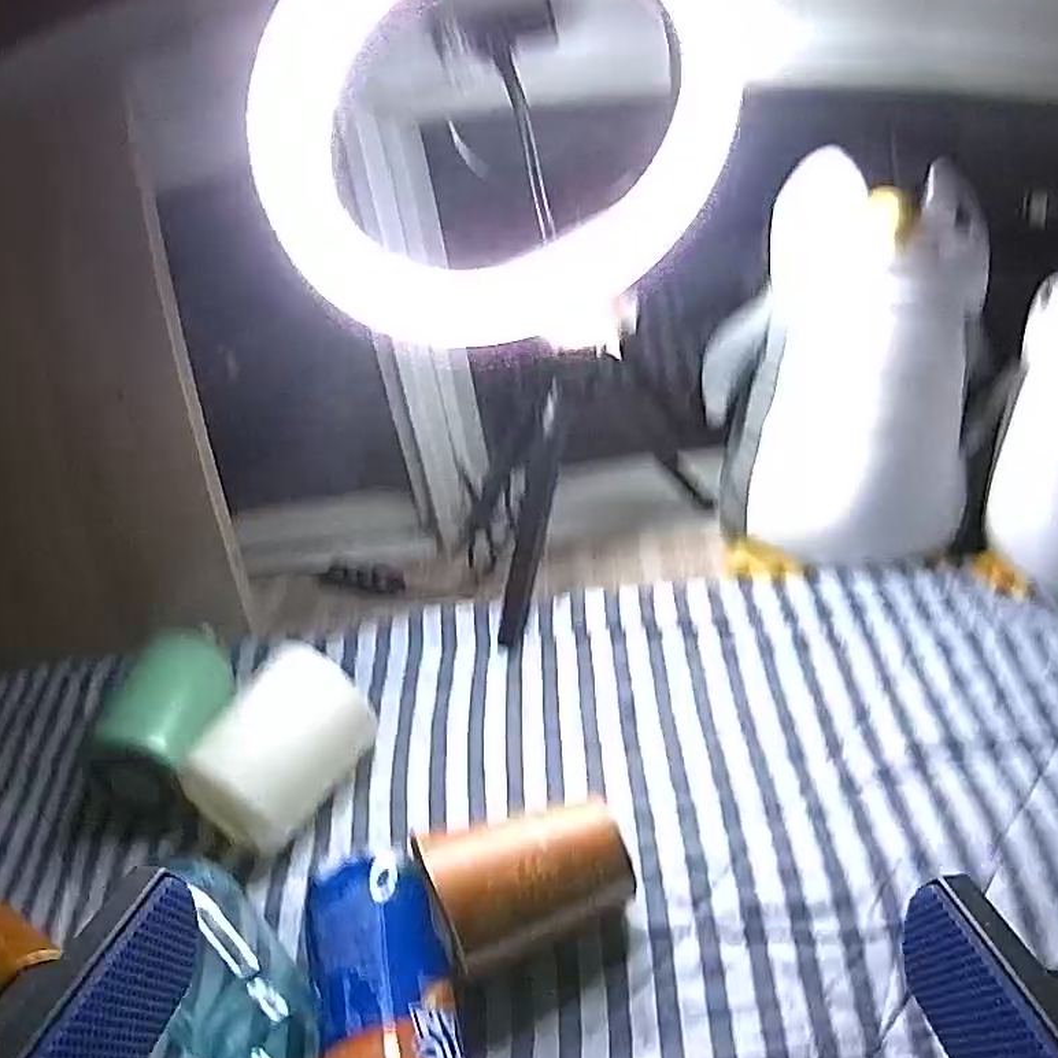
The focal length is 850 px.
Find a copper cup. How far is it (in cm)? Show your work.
Location: (515, 884)
Opposite edges: (508, 820), (554, 939)
Span in pixels = √((554 − 508)² + (939 − 820)²) = 128 px
Actual span ≈ 5.5 cm
Depth = focal length × actual span / span in pixels = 850 × 5.5 / 128 = 36.5 cm
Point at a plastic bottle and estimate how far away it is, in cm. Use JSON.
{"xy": [250, 1009], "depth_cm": 32.3}
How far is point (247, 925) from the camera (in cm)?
34.8
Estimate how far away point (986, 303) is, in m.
0.478
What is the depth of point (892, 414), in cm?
48.4
